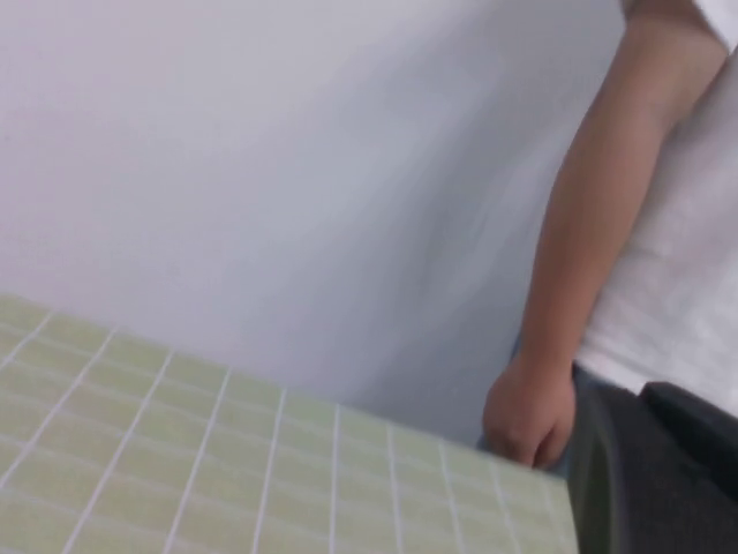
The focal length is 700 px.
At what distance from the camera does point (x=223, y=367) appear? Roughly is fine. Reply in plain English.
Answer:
The depth at point (x=223, y=367) is 24 inches.
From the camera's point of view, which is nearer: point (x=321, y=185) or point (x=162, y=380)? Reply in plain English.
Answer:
For point (x=321, y=185) versus point (x=162, y=380), closer to the camera is point (x=162, y=380).
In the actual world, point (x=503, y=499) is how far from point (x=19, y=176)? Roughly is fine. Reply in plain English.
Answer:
The estimated distance from point (x=19, y=176) to point (x=503, y=499) is 22 inches.
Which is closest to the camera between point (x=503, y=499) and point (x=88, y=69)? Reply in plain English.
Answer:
Of point (x=503, y=499) and point (x=88, y=69), the one in front from the camera's view is point (x=503, y=499).
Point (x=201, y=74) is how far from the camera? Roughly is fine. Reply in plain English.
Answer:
The photo places point (x=201, y=74) at a depth of 28 inches.
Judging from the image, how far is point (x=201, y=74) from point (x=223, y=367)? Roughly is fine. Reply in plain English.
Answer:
As the crow flies, point (x=201, y=74) to point (x=223, y=367) is 12 inches.
